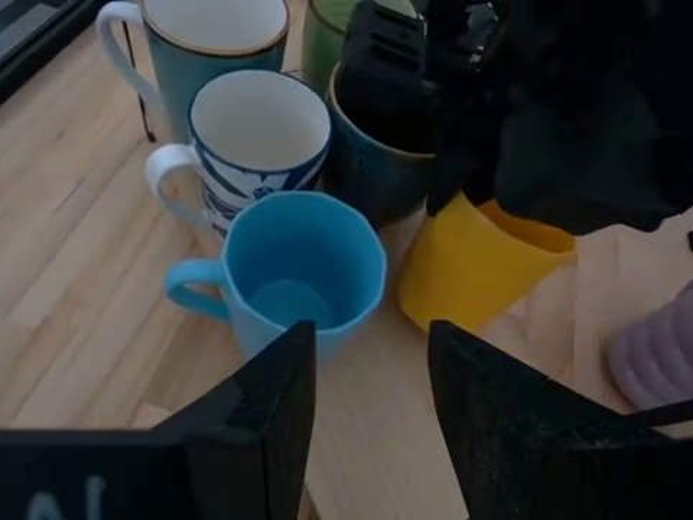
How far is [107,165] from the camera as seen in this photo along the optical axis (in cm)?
40.4

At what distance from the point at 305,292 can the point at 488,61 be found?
7.40 inches

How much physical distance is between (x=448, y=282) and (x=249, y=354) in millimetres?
133

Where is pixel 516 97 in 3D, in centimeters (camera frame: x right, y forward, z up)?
(7.0, 19.4, 6.7)

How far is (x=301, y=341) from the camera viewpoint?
0.093 meters

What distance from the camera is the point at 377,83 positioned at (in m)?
0.194

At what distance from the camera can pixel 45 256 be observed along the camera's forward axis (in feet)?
1.148

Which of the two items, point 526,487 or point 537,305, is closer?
point 526,487

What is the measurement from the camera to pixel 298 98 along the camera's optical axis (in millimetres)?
281

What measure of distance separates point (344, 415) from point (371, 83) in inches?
8.02

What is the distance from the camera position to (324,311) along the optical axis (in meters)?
0.328

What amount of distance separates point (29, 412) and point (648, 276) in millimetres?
554

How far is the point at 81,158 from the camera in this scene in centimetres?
40.2

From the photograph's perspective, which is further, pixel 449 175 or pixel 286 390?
pixel 449 175

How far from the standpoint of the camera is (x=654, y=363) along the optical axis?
1.207 ft

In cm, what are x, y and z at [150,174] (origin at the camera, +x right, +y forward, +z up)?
(-10.9, 25.8, 4.8)

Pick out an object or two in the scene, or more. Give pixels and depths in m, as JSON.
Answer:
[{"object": "teal mug", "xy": [211, 42], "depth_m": 0.276}, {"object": "blue mug", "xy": [303, 275], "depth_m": 0.324}, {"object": "dark mug", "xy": [376, 145], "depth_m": 0.273}]

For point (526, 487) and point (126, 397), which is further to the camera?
point (126, 397)
